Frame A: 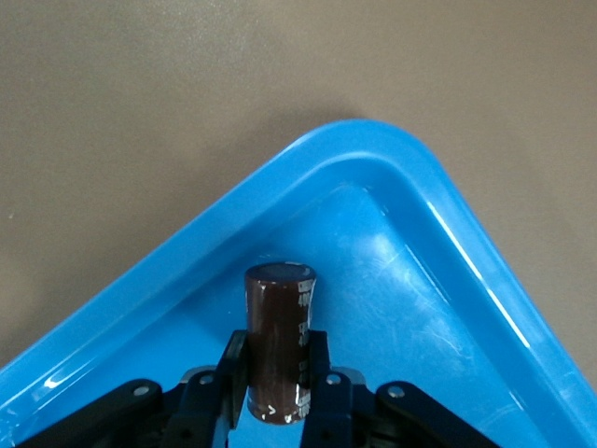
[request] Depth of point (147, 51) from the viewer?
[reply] 14.9 cm, roughly.
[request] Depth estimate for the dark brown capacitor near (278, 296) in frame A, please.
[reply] Its depth is about 13.9 cm.
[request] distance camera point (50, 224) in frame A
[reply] Point (50, 224) in frame A sits about 16.2 cm away.
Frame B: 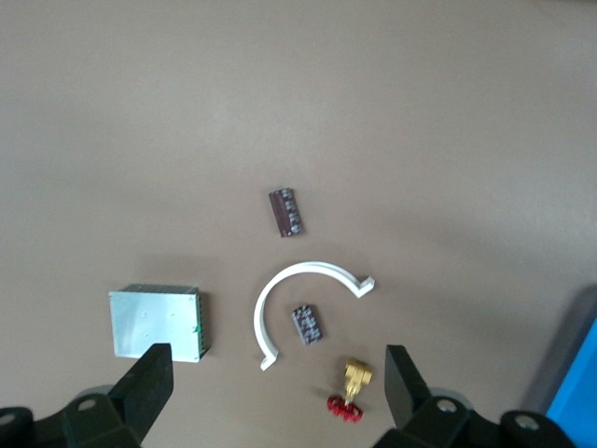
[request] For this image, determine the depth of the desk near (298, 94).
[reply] About 46.9 cm.
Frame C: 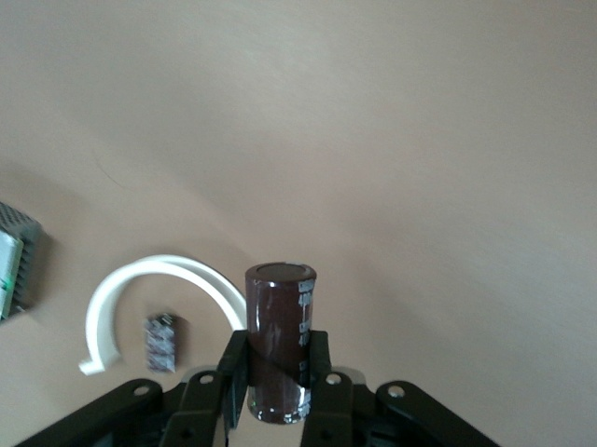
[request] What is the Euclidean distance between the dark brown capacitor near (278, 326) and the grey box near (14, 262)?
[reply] Around 30.8 cm.
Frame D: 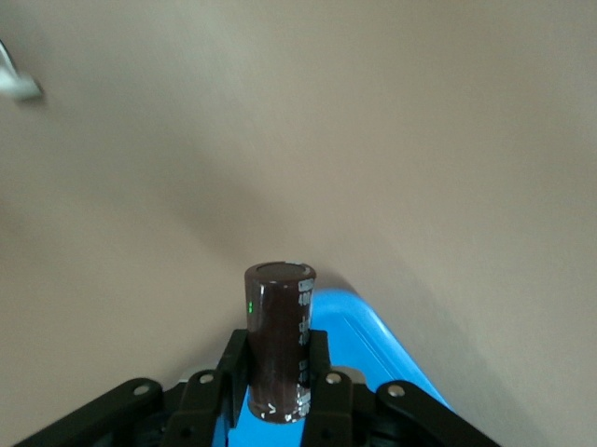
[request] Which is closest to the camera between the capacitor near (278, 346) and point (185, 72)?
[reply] The capacitor near (278, 346) is in front.
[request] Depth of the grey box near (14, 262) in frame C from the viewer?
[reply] It's 32.3 cm away.
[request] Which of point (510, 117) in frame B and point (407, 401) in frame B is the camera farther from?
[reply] Point (510, 117) in frame B is deeper.
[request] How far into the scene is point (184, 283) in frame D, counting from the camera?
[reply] 29.5 cm.
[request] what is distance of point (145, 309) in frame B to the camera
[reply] Roughly 50.6 cm.
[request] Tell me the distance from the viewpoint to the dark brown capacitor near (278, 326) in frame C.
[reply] I'd estimate 14.3 cm.
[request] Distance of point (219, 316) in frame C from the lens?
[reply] Around 33.4 cm.
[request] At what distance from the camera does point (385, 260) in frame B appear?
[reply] It's about 48.6 cm away.
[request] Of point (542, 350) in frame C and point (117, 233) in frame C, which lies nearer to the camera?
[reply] Point (542, 350) in frame C is nearer the lens.
